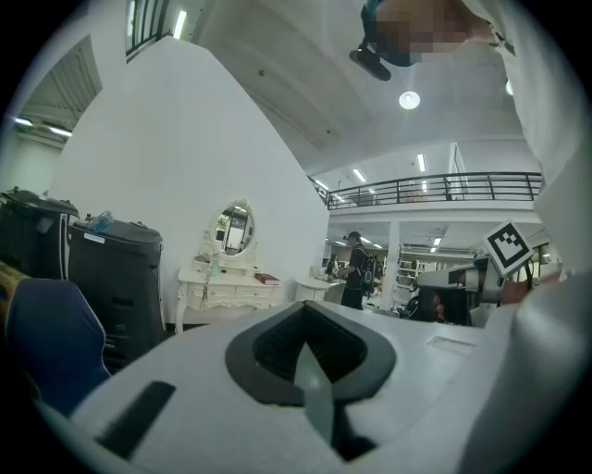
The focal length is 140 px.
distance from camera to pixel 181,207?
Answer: Around 112.1 centimeters
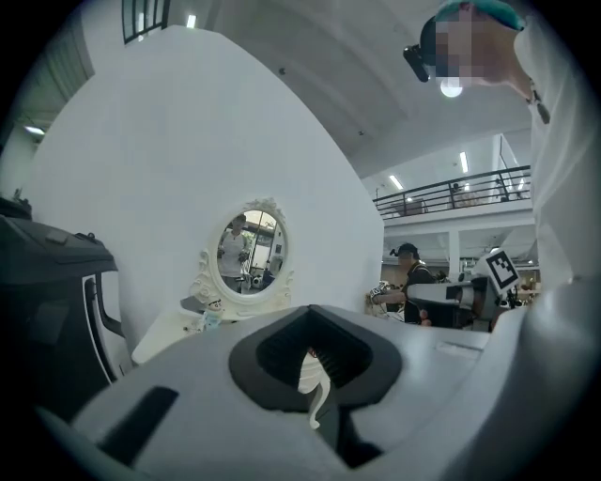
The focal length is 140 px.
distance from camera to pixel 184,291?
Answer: Around 63.2 centimeters
